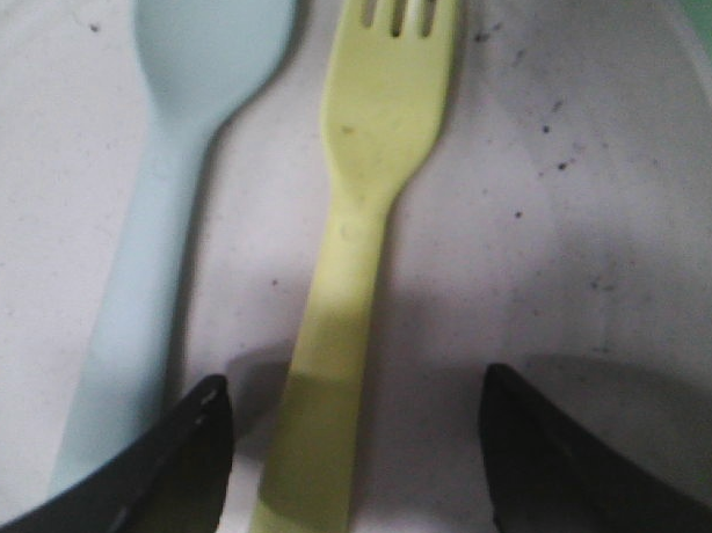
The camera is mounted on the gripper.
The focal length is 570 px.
> Say which is nearer to the lens: the surface at (503, 242) or the surface at (608, 453).
surface at (608, 453)
> Quick one: depth of the surface at (237, 185)? (Unit: cm) Number only.
12.0
> How far is the surface at (365, 41) from me, looking through this camera? (Unit: cm) Number only.
11.3
> Say the depth of the surface at (609, 289). (Unit: cm) Number only.
11.5
> For the log: distance between the surface at (608, 453) and the surface at (503, 242)? (Unit: cm) Number only.
4.9
> What is the distance between the camera and the surface at (622, 276)? (Unit: cm) Number only.
11.3
